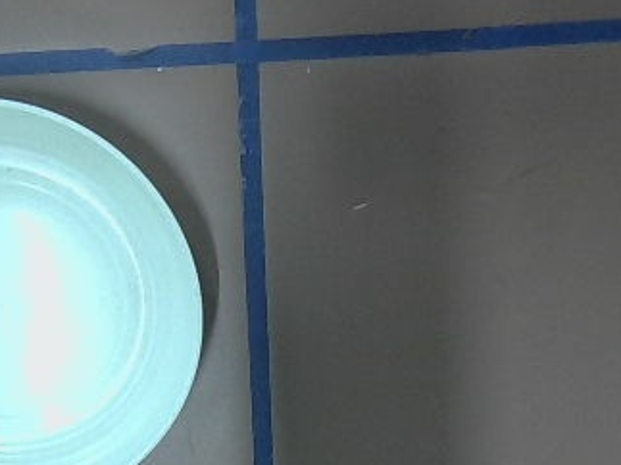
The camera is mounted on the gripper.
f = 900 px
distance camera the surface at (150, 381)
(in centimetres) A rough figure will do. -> 42 cm
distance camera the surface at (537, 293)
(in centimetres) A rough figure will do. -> 44 cm
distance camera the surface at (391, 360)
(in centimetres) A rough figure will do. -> 44 cm
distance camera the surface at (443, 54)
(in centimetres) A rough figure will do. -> 42 cm
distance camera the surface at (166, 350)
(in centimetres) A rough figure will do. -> 42 cm
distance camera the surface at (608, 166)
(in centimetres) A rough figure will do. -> 44 cm
